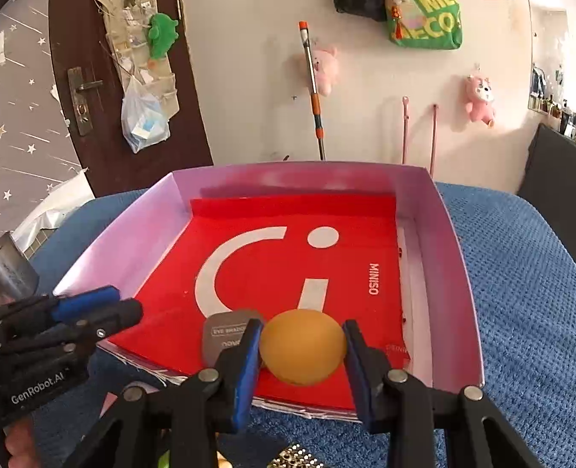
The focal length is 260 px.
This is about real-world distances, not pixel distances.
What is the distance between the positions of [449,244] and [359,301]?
8.6 cm

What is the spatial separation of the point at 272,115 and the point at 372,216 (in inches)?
45.58

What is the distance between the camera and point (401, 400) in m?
0.058

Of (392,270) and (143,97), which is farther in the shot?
(143,97)

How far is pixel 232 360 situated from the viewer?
86 mm

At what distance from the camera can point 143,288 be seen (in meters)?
0.253

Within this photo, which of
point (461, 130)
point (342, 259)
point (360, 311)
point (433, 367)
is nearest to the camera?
point (433, 367)

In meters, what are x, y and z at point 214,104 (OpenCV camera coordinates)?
(-0.407, -0.720, 1.279)

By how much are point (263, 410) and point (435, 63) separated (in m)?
1.348

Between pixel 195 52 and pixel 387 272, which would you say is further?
pixel 195 52

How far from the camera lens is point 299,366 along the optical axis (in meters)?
0.098

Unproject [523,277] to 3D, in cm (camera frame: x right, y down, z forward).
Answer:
(24.6, 3.7, 18.6)

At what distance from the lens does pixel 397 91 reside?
3.312 ft

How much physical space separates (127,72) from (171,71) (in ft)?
0.925

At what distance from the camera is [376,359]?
8.2cm

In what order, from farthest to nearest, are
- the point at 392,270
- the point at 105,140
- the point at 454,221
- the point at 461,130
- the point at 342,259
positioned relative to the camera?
1. the point at 461,130
2. the point at 105,140
3. the point at 454,221
4. the point at 342,259
5. the point at 392,270

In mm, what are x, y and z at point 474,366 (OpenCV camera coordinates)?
(86, 59, 86)

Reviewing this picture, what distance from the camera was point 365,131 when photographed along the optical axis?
3.880ft

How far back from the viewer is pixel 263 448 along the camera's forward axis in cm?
12.1

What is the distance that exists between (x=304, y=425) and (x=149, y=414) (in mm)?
112

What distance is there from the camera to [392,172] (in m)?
0.252

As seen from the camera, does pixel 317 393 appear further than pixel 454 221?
No

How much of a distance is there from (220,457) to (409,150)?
1.363 meters
